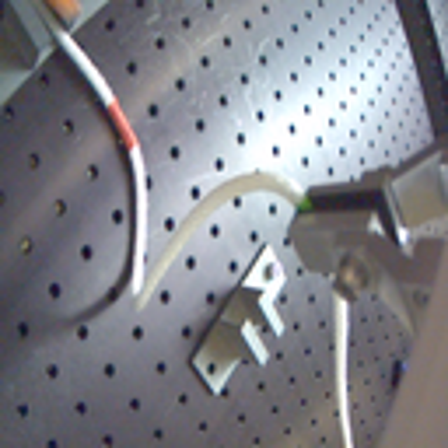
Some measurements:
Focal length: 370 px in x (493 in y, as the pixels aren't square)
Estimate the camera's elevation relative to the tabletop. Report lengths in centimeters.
The camera is 20.9 cm above the tabletop.

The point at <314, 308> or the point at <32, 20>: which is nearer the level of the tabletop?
Of the point at <314, 308> and the point at <32, 20>, the point at <314, 308> is lower.

